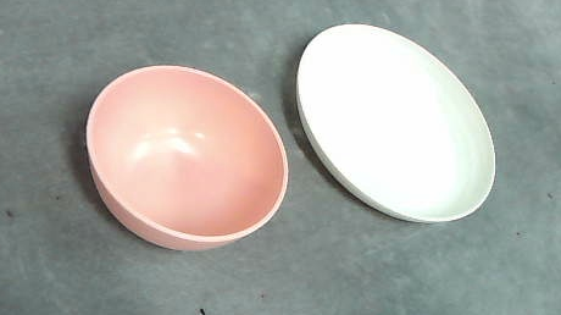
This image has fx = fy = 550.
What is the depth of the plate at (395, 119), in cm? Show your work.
Real span ≈ 20.0 cm
Opposite edges: (310, 42), (477, 208)
Span in pixels = √((477 - 310)² + (208 - 42)²) = 235 px
Distance from the camera = focal length × real span / span in pixels = 550 × 20.0 / 235 = 46.8 cm
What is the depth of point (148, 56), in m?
0.416
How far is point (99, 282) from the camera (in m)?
0.324
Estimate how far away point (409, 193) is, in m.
0.467
